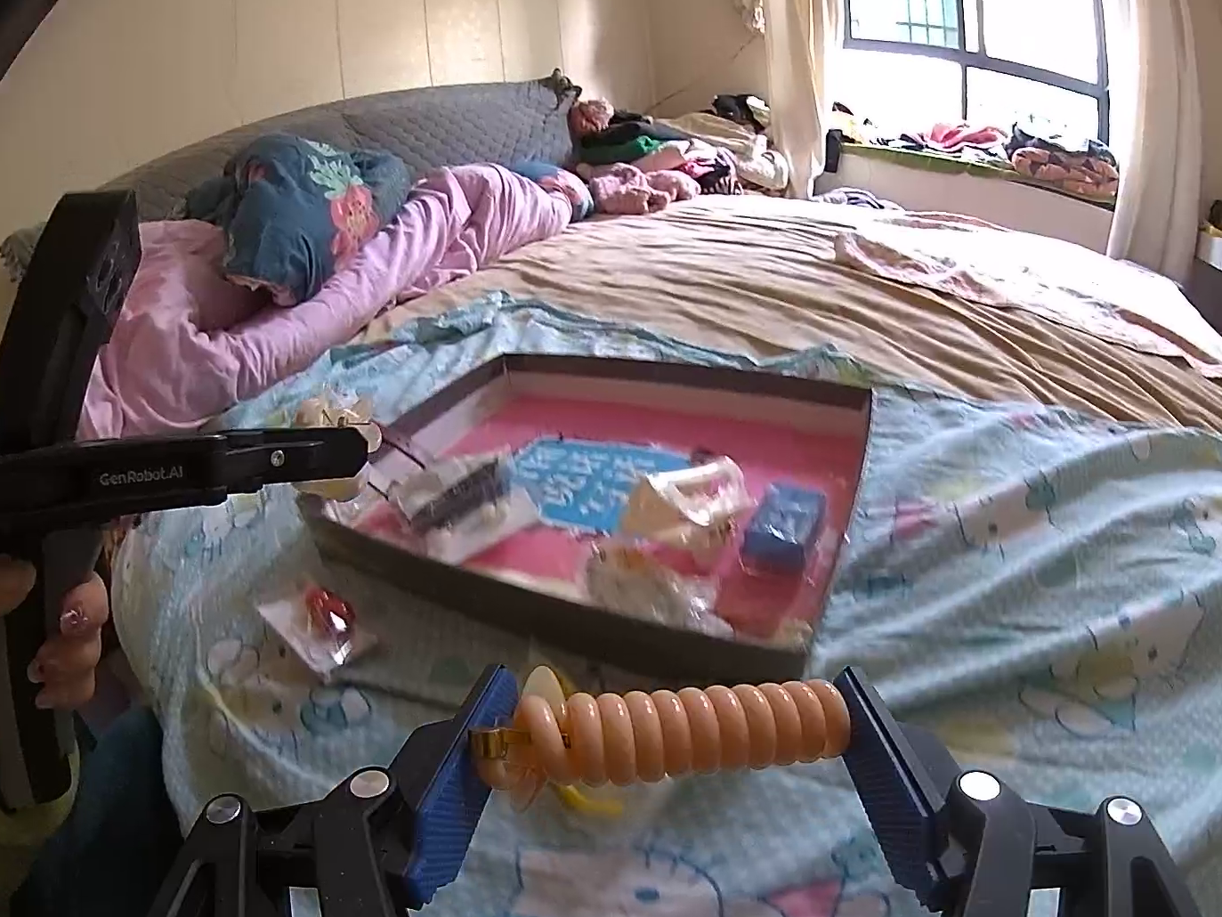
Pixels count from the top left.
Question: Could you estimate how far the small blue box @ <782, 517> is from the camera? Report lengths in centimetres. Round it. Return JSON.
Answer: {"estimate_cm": 25}

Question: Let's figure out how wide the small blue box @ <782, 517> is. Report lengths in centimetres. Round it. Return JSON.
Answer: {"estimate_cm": 3}

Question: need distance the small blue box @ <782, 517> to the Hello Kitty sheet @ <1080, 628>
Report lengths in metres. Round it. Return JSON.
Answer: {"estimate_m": 0.15}

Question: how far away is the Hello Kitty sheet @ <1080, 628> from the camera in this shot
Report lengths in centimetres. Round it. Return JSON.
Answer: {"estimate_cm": 19}

